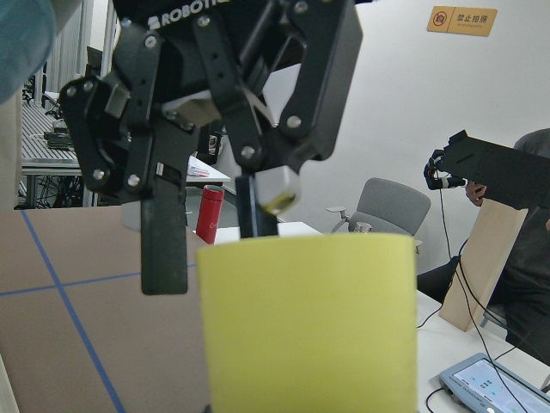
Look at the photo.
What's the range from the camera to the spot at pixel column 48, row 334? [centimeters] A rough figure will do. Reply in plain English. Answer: 66 centimetres.
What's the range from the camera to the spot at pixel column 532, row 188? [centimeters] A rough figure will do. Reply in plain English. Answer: 106 centimetres.
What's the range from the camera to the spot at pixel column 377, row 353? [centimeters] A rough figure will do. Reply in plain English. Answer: 11 centimetres.
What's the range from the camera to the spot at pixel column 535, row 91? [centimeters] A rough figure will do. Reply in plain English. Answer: 211 centimetres.
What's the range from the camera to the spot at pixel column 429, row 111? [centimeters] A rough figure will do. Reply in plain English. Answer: 254 centimetres.
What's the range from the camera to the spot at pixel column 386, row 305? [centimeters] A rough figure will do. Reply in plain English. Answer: 11 centimetres.
